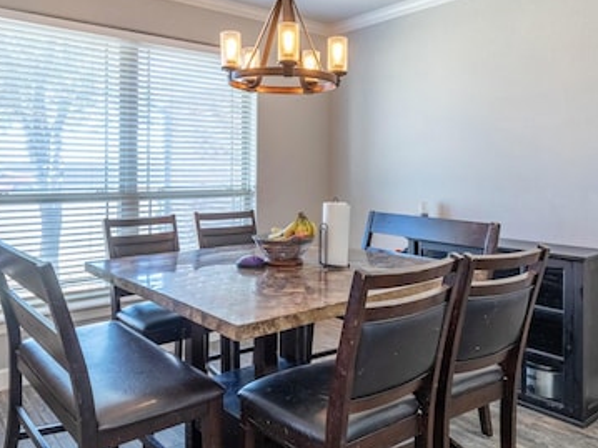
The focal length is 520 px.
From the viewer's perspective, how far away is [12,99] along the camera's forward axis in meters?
3.07

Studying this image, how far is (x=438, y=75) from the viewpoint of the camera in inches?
148

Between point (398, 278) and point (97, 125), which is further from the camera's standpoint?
point (97, 125)

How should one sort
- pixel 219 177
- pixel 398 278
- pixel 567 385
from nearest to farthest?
pixel 398 278 → pixel 567 385 → pixel 219 177

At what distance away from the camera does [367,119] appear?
4.34 m

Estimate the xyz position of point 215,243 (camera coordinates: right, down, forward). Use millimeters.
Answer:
(-495, 111, 3155)

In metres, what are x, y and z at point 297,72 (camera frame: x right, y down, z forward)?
(-0.01, -0.62, 2.08)

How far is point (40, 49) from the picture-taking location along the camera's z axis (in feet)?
10.3

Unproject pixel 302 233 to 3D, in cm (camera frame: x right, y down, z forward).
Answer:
(2, 4, 236)

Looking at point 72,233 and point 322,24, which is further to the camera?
point 322,24

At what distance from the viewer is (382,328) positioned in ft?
4.67

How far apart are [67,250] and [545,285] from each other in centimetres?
289

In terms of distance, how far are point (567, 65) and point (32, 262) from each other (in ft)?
9.86

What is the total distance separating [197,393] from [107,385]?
294 millimetres

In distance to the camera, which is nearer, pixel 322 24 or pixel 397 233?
pixel 397 233

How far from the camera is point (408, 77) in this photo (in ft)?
13.0

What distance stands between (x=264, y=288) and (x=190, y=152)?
219 centimetres

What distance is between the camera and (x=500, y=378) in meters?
1.91

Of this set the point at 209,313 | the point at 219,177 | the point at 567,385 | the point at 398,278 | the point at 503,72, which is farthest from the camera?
the point at 219,177

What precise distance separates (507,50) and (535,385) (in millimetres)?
2050

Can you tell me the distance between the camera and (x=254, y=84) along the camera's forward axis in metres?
2.34

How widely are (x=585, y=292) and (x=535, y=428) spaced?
738 millimetres

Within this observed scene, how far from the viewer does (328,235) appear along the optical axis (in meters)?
2.30
